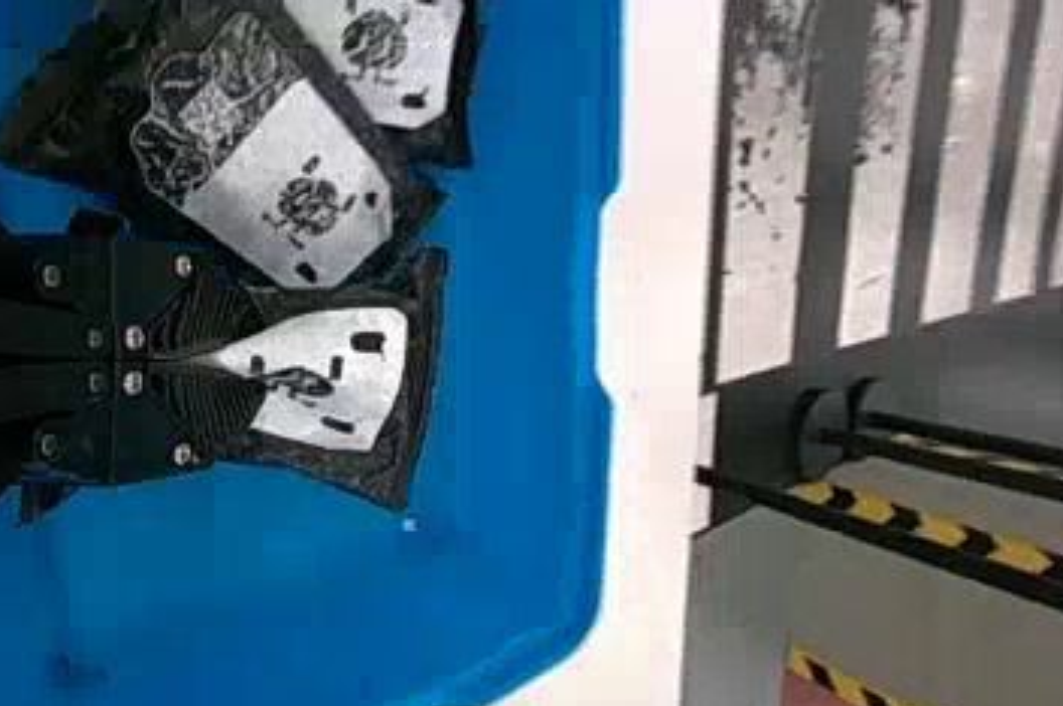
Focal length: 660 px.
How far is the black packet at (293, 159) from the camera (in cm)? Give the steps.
Real span ≈ 12.1 cm
Opposite edges: (66, 46), (423, 224)
Span in the image = √((423 − 66)² + (224 − 46)²) = 399 px
Distance from the camera = focal length × real span ÷ span in the image = 660 × 12.1 ÷ 399 = 20.0 cm
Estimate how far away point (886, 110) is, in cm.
217.2
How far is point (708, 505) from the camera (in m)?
1.902
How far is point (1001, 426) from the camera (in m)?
3.595
